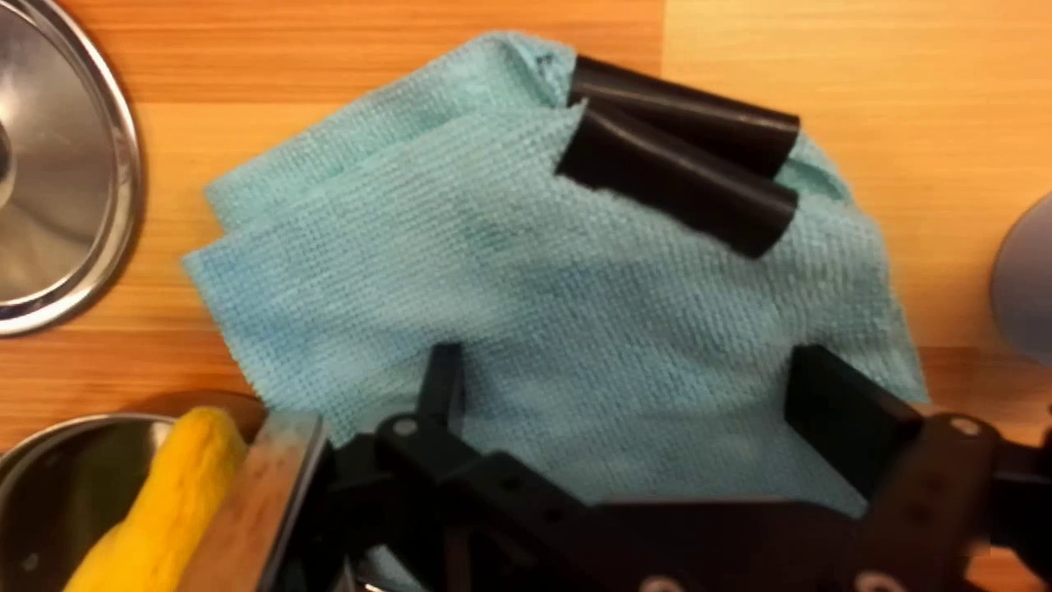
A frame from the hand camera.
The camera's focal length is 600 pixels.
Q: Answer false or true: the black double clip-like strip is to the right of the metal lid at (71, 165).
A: true
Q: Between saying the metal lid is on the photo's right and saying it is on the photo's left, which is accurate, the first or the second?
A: the second
